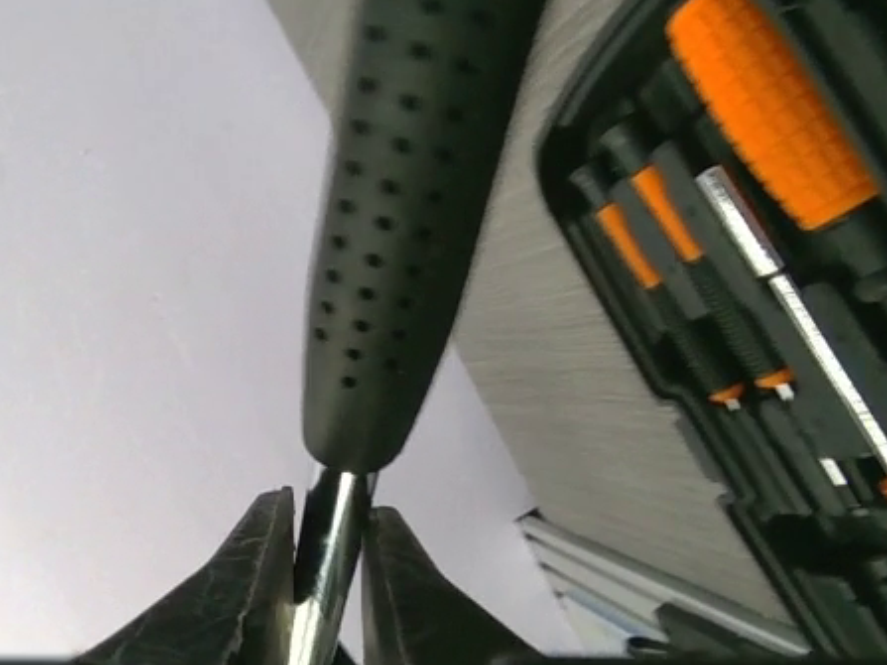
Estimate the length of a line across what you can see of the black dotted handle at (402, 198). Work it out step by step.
Actual size ~ 1.8 cm
Opposite edges: (328, 184), (484, 215)
Size in pixels = sqrt((484 - 328)**2 + (215 - 184)**2) = 159 px
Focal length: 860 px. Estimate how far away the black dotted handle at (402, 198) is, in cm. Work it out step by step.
Depth = focal length * actual size / size in pixels = 860 * 1.8 / 159 = 9.7 cm
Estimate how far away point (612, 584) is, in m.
0.578
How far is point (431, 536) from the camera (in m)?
0.704
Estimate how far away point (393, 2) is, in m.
0.083
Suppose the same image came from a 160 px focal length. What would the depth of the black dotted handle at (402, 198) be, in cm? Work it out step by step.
Depth = focal length * actual size / size in pixels = 160 * 1.8 / 159 = 1.8 cm
